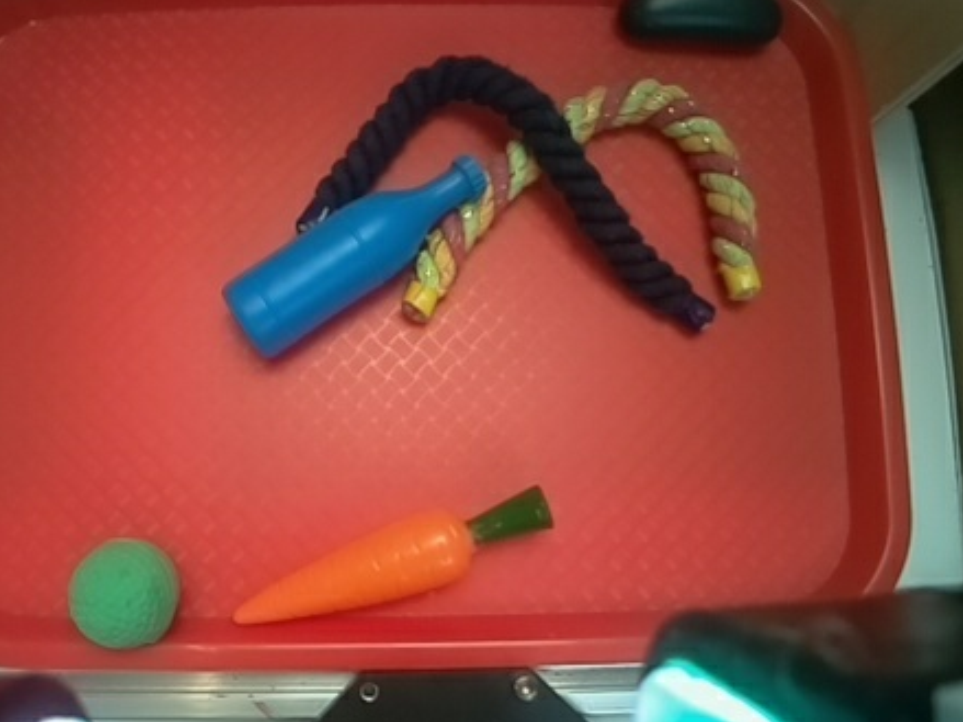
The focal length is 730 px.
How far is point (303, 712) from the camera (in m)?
0.276
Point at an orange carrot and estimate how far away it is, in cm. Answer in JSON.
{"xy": [376, 567], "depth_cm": 26.1}
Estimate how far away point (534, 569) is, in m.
0.281
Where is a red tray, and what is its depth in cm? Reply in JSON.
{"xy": [49, 365], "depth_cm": 28.1}
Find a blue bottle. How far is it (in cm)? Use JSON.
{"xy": [347, 262], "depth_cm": 25.9}
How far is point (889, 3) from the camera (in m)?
0.274
